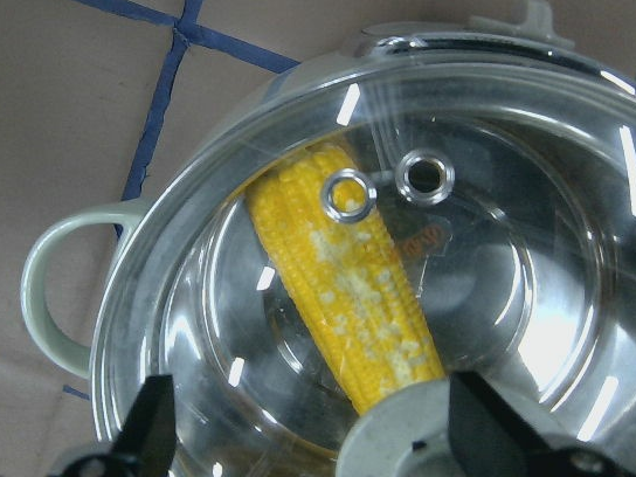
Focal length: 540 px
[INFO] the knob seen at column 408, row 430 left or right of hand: right
